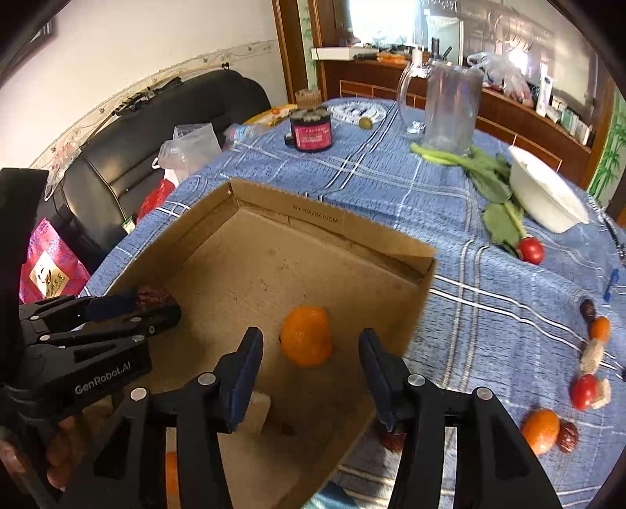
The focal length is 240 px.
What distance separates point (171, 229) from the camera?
0.631 ft

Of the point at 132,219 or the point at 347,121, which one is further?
the point at 132,219

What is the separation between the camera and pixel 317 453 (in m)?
0.112

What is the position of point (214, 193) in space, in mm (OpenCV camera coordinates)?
(-93, -75, 215)

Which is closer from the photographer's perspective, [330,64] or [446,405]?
[446,405]

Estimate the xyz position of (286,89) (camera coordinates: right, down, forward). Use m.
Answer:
(-0.131, -1.063, 1.122)

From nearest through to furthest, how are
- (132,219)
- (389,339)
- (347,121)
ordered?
1. (389,339)
2. (347,121)
3. (132,219)

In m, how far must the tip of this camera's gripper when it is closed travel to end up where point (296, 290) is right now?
0.056

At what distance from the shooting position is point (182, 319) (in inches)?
6.81

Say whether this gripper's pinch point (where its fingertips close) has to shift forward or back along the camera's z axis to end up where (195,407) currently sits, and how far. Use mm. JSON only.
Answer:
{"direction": "back", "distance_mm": 70}

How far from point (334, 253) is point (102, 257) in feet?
3.246

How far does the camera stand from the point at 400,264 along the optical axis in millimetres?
169

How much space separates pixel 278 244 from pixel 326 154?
17.3 centimetres

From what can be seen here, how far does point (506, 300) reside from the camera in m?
0.153

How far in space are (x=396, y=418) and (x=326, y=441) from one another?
7.9 centimetres

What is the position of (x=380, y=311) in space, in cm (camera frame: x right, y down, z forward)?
(5.0, 2.9, 16.4)

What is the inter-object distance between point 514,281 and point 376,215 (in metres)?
0.149

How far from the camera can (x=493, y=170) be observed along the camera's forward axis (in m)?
0.243

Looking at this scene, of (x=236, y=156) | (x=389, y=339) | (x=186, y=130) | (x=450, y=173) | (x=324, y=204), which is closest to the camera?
(x=389, y=339)

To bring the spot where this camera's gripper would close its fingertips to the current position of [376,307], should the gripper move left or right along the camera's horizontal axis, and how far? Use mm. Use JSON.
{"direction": "right", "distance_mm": 47}

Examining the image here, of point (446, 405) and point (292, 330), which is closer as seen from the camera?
point (446, 405)

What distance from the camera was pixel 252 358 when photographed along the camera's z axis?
0.307ft

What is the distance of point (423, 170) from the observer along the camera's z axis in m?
0.267

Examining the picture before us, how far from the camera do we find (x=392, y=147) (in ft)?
1.017

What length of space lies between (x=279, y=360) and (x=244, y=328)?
0.117 feet

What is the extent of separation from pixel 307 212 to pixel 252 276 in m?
0.069

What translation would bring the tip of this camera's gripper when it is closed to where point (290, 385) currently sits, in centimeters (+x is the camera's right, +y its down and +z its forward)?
(-1.3, 3.6, 0.9)
